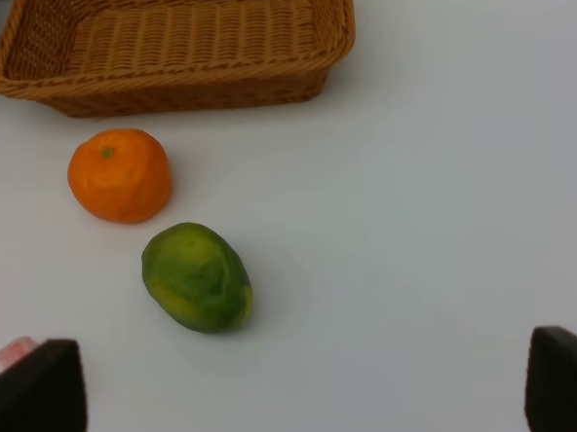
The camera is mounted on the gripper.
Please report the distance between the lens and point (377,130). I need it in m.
Roughly 0.498 meters from the viewpoint.
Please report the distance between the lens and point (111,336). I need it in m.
Roughly 0.413 meters from the viewpoint.
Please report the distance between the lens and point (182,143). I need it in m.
Roughly 0.512 meters from the viewpoint.
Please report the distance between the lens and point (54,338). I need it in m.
Roughly 0.417 meters from the viewpoint.
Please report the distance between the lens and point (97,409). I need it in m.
Roughly 0.384 meters from the viewpoint.
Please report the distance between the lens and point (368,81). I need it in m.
Roughly 0.533 meters from the viewpoint.
